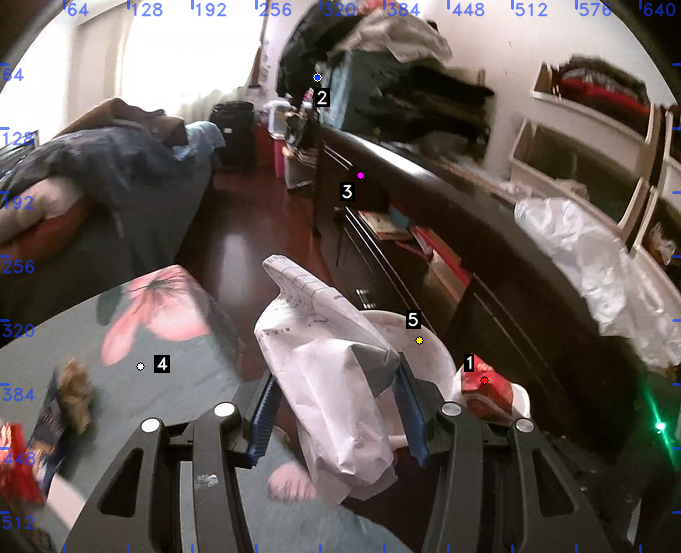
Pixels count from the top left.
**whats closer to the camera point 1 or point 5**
Point 1, it seems.

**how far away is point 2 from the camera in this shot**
Its depth is about 104.0 centimeters.

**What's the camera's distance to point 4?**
20.0 centimeters from the camera.

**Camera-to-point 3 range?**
The camera is 81.9 centimeters from point 3.

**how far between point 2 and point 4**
About 148.8 centimeters.

